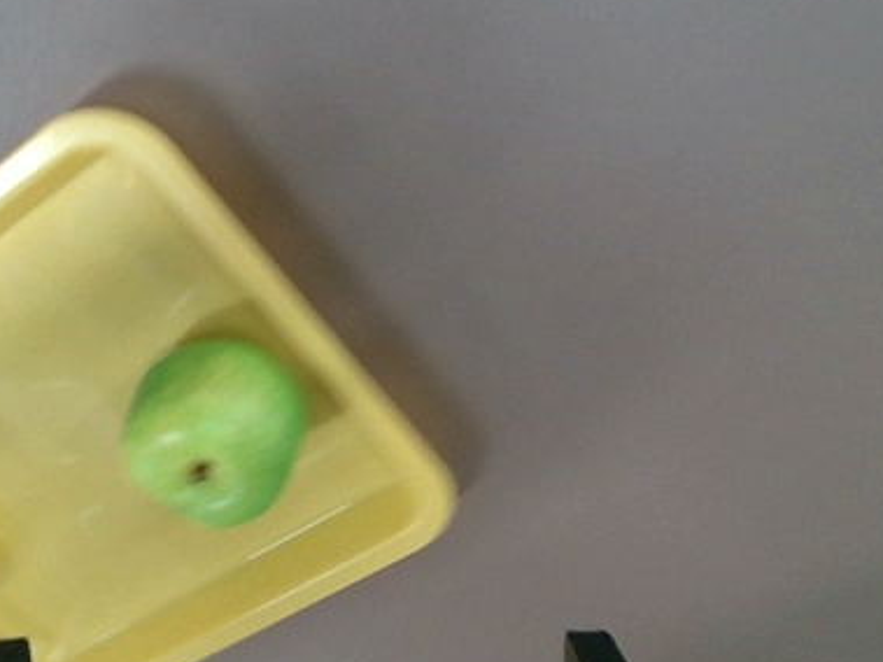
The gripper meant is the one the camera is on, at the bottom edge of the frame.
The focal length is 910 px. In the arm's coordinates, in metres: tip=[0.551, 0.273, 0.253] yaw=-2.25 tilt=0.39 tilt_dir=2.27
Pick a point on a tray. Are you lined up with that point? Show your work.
Tray: pixel (5, 346)
Where the gripper would land: (372, 179)
Offset right in the picture ≈ -0.175 m
Offset up in the picture ≈ -0.084 m
Picture right, in the arm's axes = (cos(yaw), sin(yaw)) = (cos(-2.25), sin(-2.25)) = (-0.628, -0.778)
Picture up, in the arm's axes = (-sin(yaw), cos(yaw)) = (0.778, -0.628)
Move = offset right · picture right + offset up · picture up = -0.175 · (-0.628, -0.778) + (-0.084) · (0.778, -0.628) = (0.045, 0.189) m
Goal = tip + move = (0.551, 0.273) + (0.045, 0.189) = (0.596, 0.462) m
Length of the move = √(0.045² + 0.189²) = 0.194 m
Lined up (within 0.02 m)? 0.194 ≥ 0.02, so no
